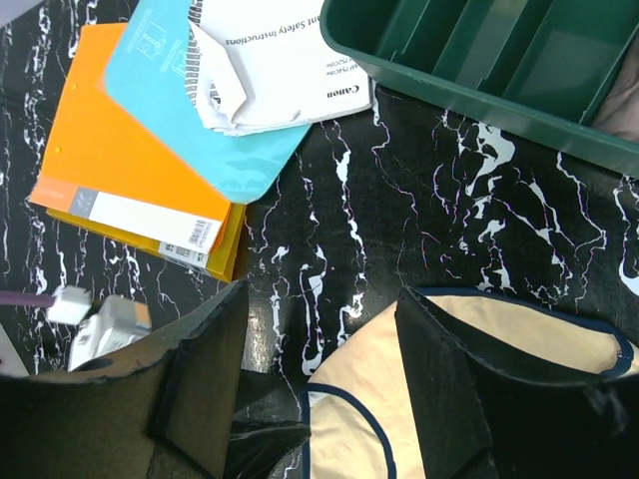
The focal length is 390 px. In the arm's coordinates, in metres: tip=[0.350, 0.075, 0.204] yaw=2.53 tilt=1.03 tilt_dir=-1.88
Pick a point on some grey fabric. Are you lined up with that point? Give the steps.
Grey fabric: pixel (617, 117)
Going straight down, the gripper lands at: (426, 284)
Gap right in the picture ≈ 0.126 m
Gap up in the picture ≈ 0.101 m
Picture right, in the arm's axes = (cos(yaw), sin(yaw)) = (cos(2.53), sin(2.53)) = (-0.819, 0.574)
Picture up, in the arm's axes = (-sin(yaw), cos(yaw)) = (-0.574, -0.819)
Move = gap right × picture right + gap up × picture up = 0.126 × (-0.819, 0.574) + 0.101 × (-0.574, -0.819) = (-0.161, -0.010) m
New position = tip + move = (0.350, 0.075) + (-0.161, -0.010) = (0.189, 0.065) m
Distance to move = √((-0.161)² + (-0.010)²) = 0.161 m
Lined up (within 0.02 m)? 0.161 ≥ 0.02, so no
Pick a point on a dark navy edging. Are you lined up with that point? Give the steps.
Dark navy edging: pixel (312, 388)
Going straight down, the gripper lands at: (426, 284)
Gap right in the picture ≈ -0.105 m
Gap up in the picture ≈ -0.094 m
Picture right, in the arm's axes = (cos(yaw), sin(yaw)) = (cos(2.53), sin(2.53)) = (-0.819, 0.574)
Picture up, in the arm's axes = (-sin(yaw), cos(yaw)) = (-0.574, -0.819)
Move = gap right × picture right + gap up × picture up = -0.105 × (-0.819, 0.574) + (-0.094) × (-0.574, -0.819) = (0.140, 0.017) m
New position = tip + move = (0.350, 0.075) + (0.140, 0.017) = (0.490, 0.092) m
Distance to move = √(0.140² + 0.017²) = 0.141 m
Lined up (within 0.02 m)? 0.141 ≥ 0.02, so no
